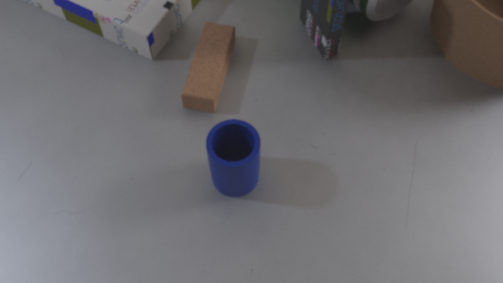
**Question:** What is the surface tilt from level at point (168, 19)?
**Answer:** 89 deg

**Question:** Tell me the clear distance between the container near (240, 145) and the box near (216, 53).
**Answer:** 0.033 m

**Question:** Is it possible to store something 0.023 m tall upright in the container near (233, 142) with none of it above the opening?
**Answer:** Yes

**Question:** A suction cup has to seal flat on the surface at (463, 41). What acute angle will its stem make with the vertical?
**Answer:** 85 deg

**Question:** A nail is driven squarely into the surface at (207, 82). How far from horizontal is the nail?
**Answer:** 90 deg

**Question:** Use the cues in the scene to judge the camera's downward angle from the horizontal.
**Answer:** 60 deg

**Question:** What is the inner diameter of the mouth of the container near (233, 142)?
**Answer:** 0.025 m

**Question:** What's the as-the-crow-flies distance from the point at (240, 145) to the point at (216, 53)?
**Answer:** 0.075 m

